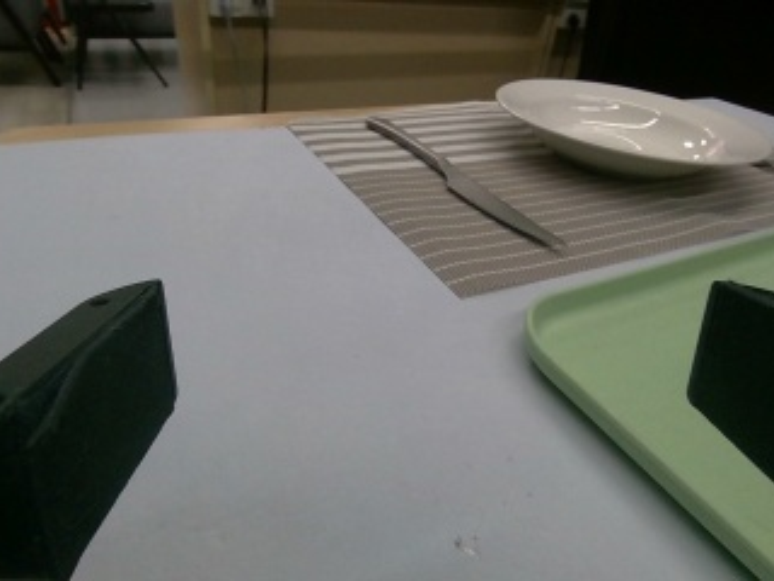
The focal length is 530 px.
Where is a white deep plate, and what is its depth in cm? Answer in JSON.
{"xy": [630, 124], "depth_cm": 48.5}
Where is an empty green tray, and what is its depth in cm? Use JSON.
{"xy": [642, 354], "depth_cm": 22.6}
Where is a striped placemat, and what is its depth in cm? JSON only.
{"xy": [588, 206], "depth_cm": 35.7}
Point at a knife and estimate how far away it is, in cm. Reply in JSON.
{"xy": [463, 185], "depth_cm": 36.5}
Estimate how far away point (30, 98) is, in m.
2.629
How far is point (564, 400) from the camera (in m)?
0.202
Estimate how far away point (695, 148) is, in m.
0.434
